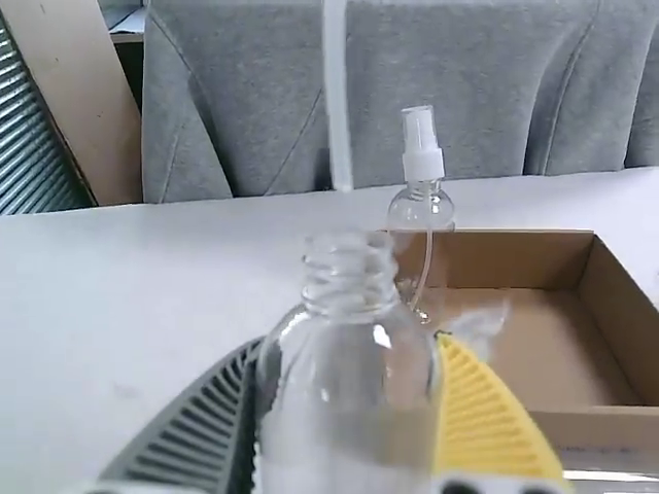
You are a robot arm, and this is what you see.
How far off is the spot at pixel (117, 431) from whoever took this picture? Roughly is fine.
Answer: 27 centimetres
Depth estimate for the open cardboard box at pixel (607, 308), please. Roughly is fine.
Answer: 32 centimetres
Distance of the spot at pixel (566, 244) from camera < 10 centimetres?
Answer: No
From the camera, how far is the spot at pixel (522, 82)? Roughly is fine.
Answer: 45 centimetres
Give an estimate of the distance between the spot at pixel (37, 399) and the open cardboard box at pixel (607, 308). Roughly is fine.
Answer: 38 centimetres
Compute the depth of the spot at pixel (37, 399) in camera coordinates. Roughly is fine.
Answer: 29 centimetres
